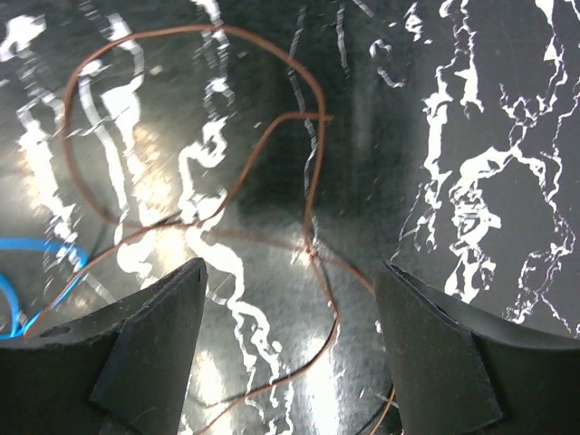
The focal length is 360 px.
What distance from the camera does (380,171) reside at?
0.571ft

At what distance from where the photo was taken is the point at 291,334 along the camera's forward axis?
0.208 meters

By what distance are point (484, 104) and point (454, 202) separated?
0.048 metres

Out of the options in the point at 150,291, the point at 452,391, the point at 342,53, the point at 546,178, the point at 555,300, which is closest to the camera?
the point at 452,391

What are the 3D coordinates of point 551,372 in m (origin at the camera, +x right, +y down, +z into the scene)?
(0.036, 0.021, 0.048)

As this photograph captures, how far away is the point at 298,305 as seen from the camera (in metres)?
0.201

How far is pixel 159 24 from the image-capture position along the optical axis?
149 mm

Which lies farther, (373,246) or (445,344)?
(373,246)

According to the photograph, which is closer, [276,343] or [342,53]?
[342,53]

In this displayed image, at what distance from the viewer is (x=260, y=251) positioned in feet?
0.618

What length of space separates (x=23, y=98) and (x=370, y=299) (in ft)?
0.649

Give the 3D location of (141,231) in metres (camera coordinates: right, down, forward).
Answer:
(-0.079, 0.005, 0.183)

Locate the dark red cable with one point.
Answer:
[309, 208]

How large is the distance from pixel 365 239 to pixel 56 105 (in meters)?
0.161

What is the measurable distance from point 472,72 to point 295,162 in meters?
0.090

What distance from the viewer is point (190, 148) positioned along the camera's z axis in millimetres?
168

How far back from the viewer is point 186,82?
0.158m

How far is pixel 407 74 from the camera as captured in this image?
0.158 metres
